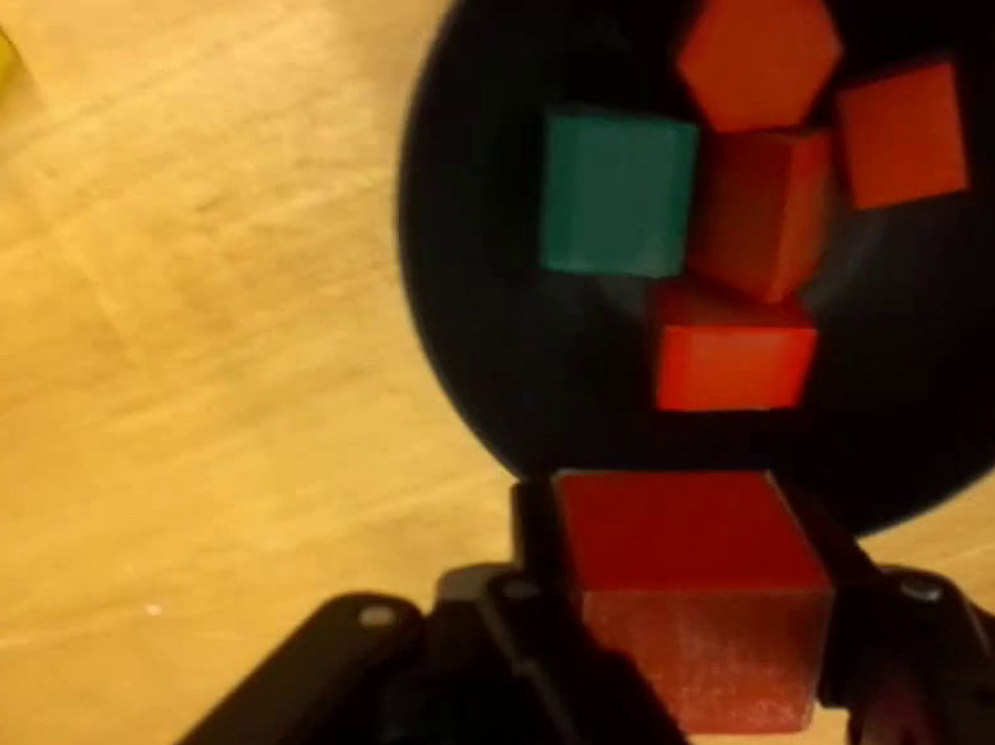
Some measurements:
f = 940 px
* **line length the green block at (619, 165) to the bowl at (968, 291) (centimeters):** 10.3
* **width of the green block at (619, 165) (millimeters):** 38
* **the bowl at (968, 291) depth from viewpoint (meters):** 0.258
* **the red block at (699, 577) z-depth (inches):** 5.3
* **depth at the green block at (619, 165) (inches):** 9.4
